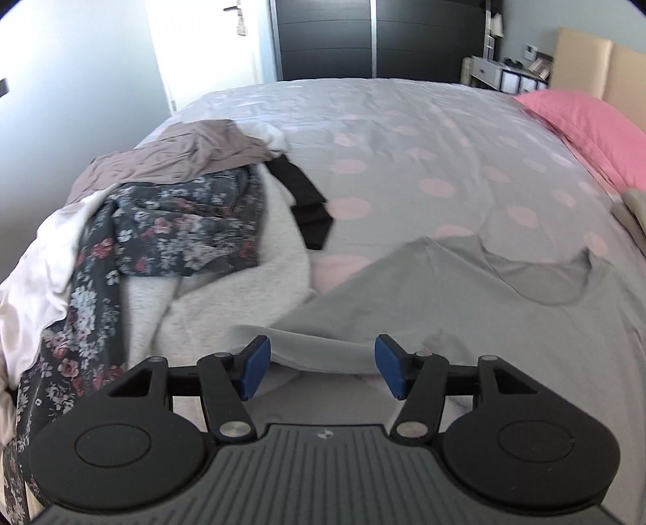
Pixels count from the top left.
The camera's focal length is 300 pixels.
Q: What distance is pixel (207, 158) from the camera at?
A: 38.0 centimeters
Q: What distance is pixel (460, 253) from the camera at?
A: 37.6 centimeters
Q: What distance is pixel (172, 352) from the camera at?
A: 25.0 centimeters
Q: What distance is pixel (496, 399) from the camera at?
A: 6.5 centimeters
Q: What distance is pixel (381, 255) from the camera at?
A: 38.8 centimeters
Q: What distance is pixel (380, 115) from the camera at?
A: 77.2 centimeters
